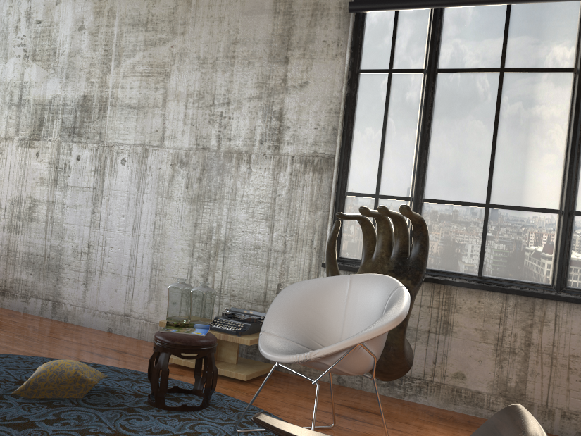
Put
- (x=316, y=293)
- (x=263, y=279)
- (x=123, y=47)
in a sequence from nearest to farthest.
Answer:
(x=316, y=293), (x=263, y=279), (x=123, y=47)

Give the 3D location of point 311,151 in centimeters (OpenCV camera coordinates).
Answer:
(18, -57, 530)

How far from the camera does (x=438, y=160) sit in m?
4.91

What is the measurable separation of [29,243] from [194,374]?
324 centimetres

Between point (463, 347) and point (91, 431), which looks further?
point (463, 347)

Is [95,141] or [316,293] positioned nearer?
[316,293]

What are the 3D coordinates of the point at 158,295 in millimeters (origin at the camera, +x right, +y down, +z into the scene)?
(-1257, 737, 5962)

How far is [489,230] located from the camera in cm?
471

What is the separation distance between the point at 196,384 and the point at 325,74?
271 cm

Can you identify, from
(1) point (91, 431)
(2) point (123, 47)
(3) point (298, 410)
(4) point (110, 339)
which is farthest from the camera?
(2) point (123, 47)

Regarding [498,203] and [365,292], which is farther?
[498,203]

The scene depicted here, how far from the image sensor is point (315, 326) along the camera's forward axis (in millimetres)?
3845

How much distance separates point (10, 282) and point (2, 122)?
5.85 feet

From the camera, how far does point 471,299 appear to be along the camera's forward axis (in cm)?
464

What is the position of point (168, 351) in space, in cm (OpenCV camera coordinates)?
(-78, 86, 403)

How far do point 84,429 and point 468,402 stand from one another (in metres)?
2.72

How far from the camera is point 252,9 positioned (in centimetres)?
564

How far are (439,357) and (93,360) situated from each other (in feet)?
9.05

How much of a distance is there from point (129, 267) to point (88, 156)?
4.14ft

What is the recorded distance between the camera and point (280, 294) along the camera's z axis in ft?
13.0

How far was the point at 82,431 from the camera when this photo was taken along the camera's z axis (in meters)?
3.52

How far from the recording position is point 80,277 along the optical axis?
21.0ft

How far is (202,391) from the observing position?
173 inches
